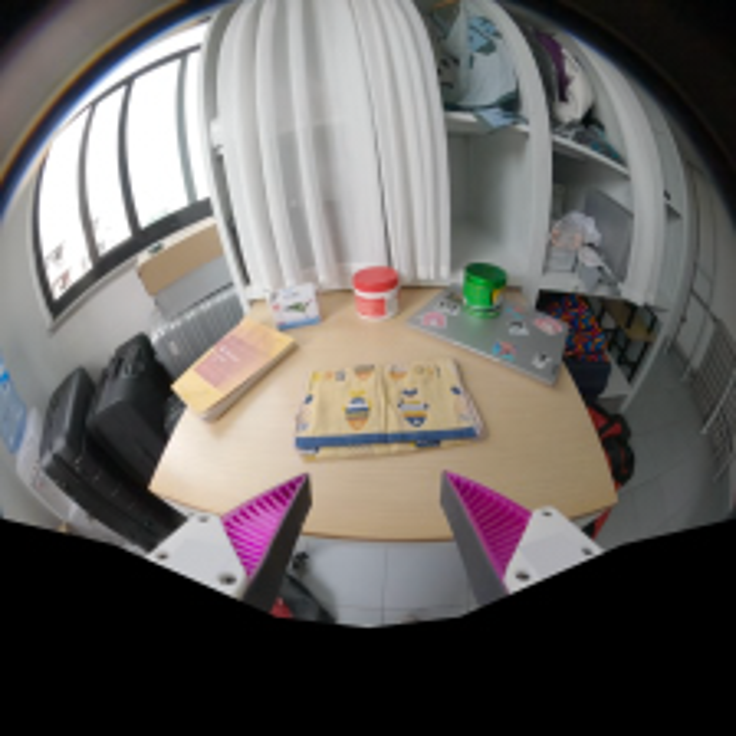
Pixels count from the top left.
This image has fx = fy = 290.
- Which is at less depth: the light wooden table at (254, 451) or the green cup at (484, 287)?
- It looks like the light wooden table is nearer.
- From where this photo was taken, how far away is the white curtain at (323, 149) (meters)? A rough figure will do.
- That's 0.48m.
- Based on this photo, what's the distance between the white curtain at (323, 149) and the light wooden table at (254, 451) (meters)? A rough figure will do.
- About 0.60m apart.
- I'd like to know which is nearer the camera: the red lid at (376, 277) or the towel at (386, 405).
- It looks like the towel is nearer.
